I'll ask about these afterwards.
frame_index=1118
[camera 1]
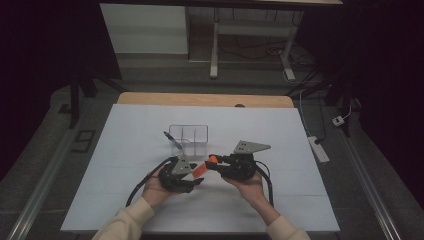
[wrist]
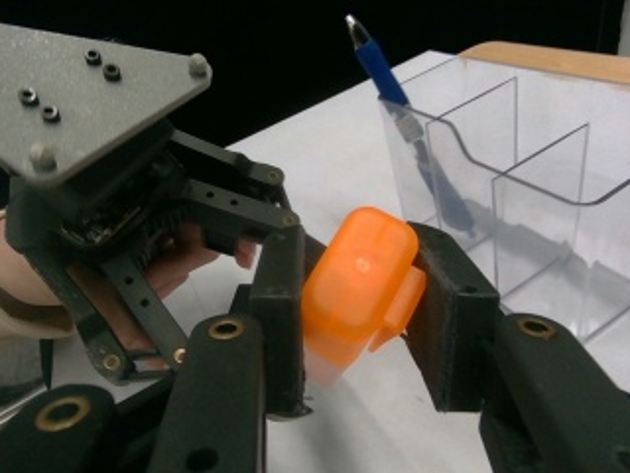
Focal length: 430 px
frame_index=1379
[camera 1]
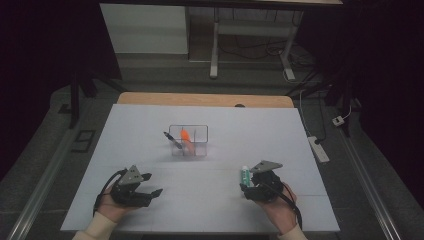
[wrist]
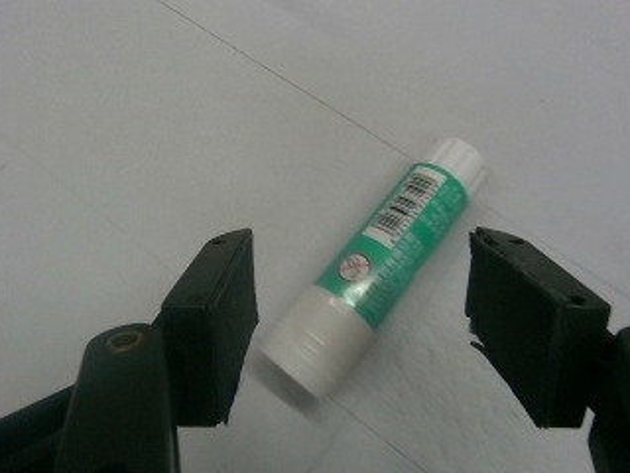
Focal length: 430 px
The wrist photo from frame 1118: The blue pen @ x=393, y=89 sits 227 millimeters from the camera.
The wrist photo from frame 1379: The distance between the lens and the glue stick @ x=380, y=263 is 130 millimeters.
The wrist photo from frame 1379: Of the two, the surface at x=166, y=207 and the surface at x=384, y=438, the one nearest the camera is the surface at x=384, y=438.
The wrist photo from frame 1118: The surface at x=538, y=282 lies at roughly 190 millimeters from the camera.
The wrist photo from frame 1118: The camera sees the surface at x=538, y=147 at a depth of 227 millimeters.
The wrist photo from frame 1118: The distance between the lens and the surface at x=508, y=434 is 69 millimeters.
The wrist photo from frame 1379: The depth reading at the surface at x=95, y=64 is 186 millimeters.
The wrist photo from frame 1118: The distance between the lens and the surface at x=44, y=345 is 321 millimeters.
